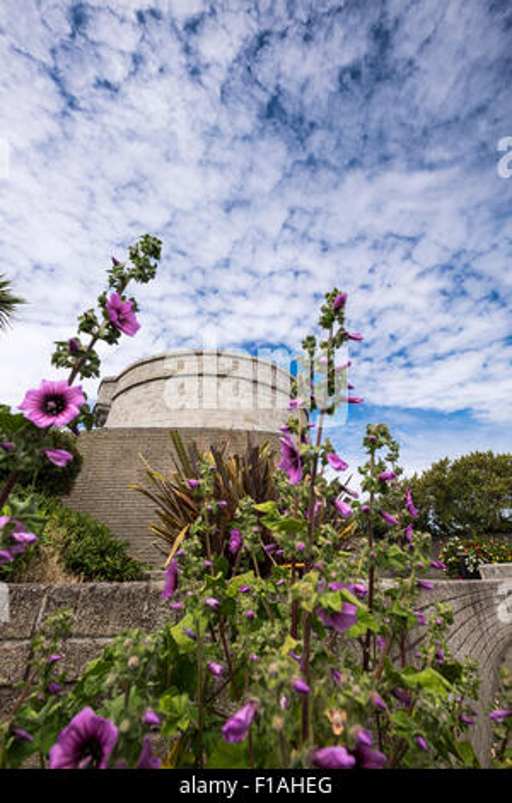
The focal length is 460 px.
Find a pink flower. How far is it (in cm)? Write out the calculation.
Location: (52, 404)
Edges: (19, 409), (84, 397)
Apparent size = √((84 − 19)² + (409 − 397)²) = 66 px
True size ≈ 7.0 cm
Depth = focal length × true size ÷ apparent size = 460 × 7.0 ÷ 66 = 48.8 cm
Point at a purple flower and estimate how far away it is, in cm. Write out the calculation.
Location: (84, 742)
Edges: (50, 767), (113, 723)
Apparent size = √((113 − 50)² + (767 − 723)²) = 77 px
True size ≈ 6.8 cm
Depth = focal length × true size ÷ apparent size = 460 × 6.8 ÷ 77 = 40.6 cm
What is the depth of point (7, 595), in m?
0.716
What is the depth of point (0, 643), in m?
0.700
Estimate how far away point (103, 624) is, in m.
0.718
